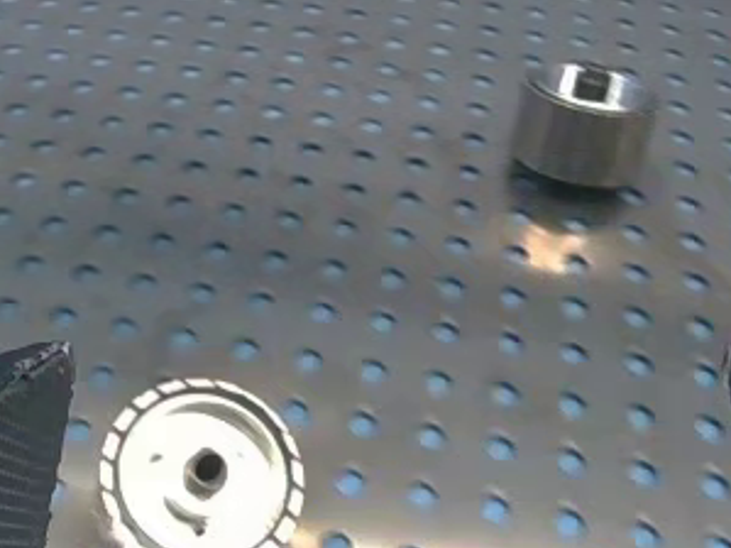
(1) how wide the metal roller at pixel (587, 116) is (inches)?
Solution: 1.5 in
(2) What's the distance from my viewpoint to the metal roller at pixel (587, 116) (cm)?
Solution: 28.6 cm
